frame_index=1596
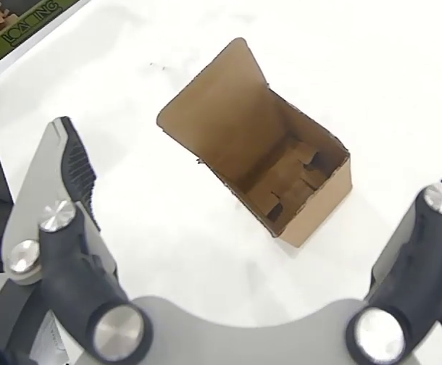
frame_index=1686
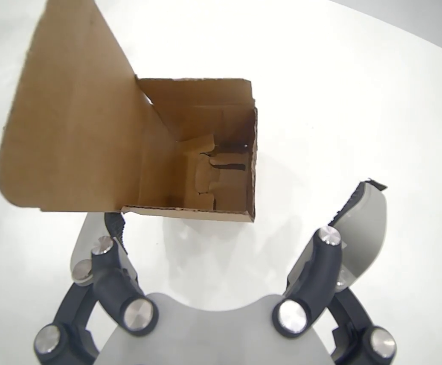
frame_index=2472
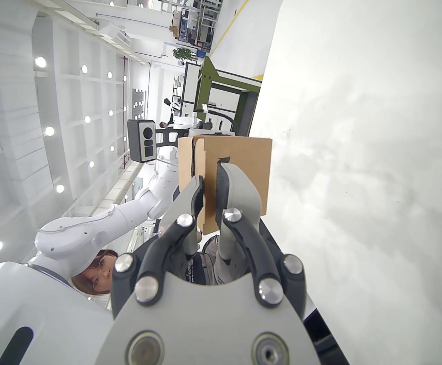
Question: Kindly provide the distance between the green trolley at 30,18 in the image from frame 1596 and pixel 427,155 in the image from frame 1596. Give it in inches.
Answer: 34.4 in

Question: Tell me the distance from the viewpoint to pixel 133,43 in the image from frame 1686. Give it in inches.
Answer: 10.2 in

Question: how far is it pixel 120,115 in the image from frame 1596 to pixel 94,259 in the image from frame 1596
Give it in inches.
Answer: 15.9 in

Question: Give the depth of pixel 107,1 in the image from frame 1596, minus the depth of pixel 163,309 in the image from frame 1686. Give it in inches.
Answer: 18.5 in

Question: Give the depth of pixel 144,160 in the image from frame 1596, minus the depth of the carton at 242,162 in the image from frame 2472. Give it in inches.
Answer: 10.7 in

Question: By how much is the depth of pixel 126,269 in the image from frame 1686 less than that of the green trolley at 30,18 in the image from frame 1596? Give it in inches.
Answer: 27.7 in

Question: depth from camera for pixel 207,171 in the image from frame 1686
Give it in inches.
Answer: 8.6 in

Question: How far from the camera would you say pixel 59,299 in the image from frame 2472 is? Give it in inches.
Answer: 9.7 in

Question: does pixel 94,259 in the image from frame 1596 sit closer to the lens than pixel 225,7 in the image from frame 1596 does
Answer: yes

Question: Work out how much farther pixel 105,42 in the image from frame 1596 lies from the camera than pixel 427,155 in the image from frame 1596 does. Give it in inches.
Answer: 7.6 in

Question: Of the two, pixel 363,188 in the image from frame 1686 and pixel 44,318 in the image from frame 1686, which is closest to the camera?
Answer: pixel 363,188 in the image from frame 1686

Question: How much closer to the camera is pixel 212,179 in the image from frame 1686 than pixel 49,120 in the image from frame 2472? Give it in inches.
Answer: 136.2 in

